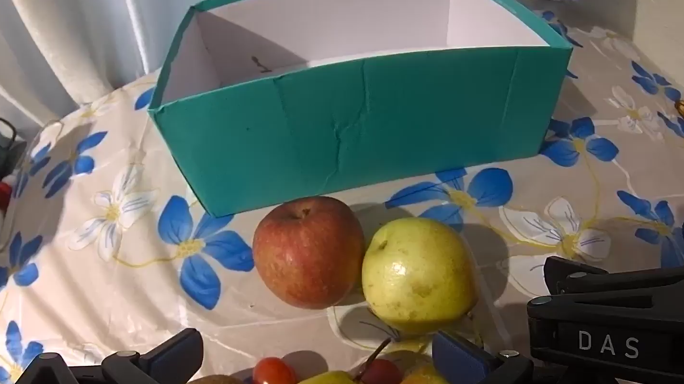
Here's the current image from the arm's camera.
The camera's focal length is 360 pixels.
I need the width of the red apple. 6.0 centimetres
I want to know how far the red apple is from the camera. 17.9 centimetres
